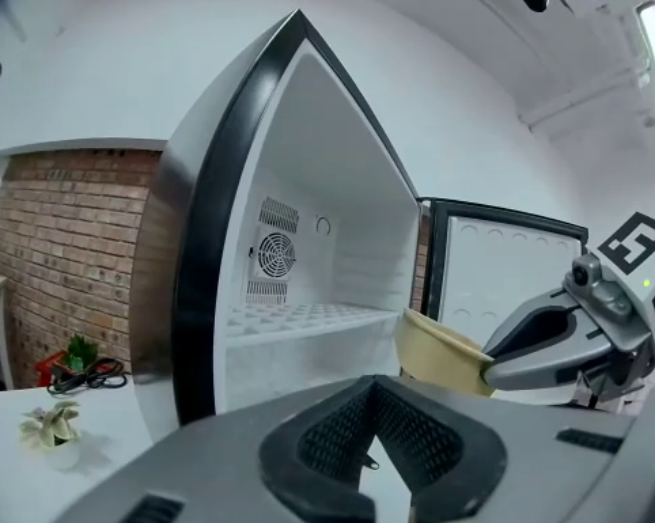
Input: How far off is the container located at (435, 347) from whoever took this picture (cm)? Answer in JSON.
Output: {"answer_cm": 15.0}
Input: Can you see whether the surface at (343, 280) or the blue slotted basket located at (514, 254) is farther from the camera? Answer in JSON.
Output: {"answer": null}
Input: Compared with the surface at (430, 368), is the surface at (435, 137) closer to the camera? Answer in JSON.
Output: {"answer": false}
